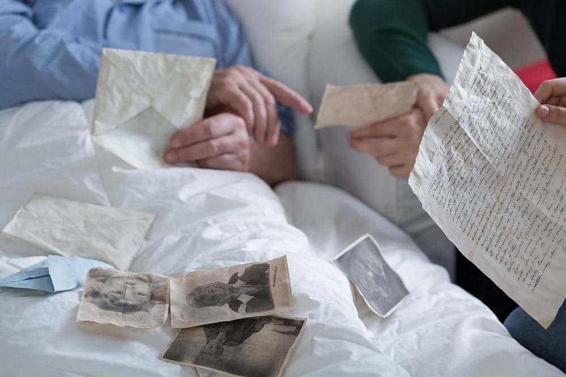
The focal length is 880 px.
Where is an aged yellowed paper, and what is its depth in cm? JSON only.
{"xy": [364, 103], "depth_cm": 110.4}
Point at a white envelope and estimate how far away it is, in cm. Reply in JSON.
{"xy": [147, 102], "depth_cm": 110.4}
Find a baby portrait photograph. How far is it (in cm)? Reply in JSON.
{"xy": [124, 299], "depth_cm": 90.1}
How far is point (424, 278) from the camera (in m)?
1.088
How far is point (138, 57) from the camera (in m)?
1.090
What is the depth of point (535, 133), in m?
0.898
